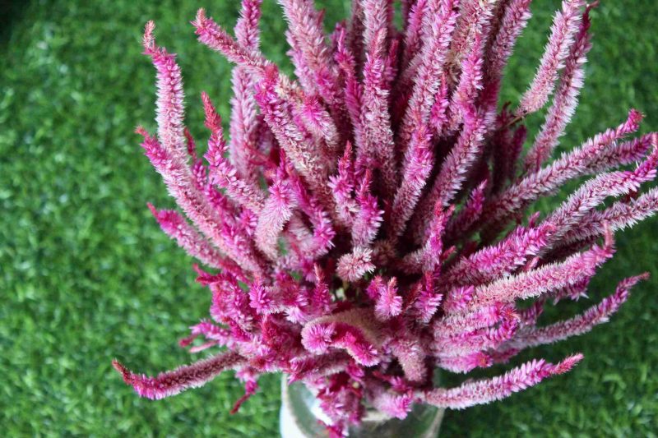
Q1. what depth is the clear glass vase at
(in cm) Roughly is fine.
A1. ~62 centimetres.

